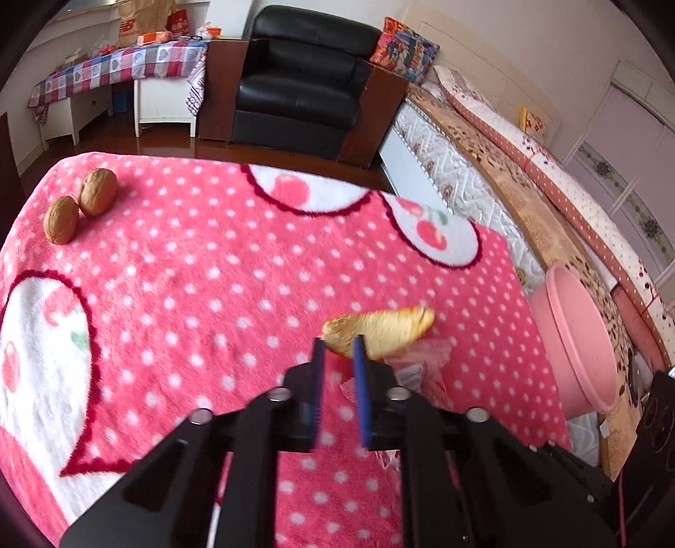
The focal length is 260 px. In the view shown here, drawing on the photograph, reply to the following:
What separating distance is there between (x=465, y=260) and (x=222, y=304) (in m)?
0.21

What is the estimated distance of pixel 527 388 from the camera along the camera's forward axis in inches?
6.52

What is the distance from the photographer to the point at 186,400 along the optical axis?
3.87 inches

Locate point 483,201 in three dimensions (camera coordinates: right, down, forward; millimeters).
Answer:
(383, -202, 591)

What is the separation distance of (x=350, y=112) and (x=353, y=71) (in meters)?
0.44

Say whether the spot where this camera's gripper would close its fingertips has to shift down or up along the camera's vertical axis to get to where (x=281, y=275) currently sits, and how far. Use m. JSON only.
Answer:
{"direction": "up", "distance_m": 0.037}

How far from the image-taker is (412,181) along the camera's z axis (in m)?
0.94

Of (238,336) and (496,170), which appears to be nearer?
(238,336)

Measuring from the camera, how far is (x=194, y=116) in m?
0.93

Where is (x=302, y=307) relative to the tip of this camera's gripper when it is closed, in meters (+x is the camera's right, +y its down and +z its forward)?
(-0.021, -0.018, 0.020)

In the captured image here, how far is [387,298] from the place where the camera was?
0.18m

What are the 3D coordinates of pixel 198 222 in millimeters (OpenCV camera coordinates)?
(-95, -37, 155)

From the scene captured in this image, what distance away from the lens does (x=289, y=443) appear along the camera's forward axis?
63 millimetres

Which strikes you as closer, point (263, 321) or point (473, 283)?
point (263, 321)

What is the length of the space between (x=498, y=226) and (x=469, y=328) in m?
0.49

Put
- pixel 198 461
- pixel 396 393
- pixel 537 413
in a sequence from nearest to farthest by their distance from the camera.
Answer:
pixel 198 461, pixel 396 393, pixel 537 413

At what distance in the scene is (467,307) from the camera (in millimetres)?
199

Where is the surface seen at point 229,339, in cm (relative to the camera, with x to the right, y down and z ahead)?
(-5.7, 3.2, 12.4)

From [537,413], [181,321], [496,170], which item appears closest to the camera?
[181,321]

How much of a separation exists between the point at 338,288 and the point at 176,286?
0.327ft

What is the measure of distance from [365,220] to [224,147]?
117.2cm

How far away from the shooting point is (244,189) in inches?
7.09

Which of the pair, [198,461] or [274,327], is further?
[274,327]

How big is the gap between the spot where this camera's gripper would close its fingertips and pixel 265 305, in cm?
4.7

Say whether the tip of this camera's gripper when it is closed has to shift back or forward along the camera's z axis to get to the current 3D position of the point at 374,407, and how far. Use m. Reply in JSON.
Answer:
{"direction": "back", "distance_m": 0.057}

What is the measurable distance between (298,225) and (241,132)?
1136mm

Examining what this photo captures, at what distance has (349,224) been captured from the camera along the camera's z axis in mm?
203
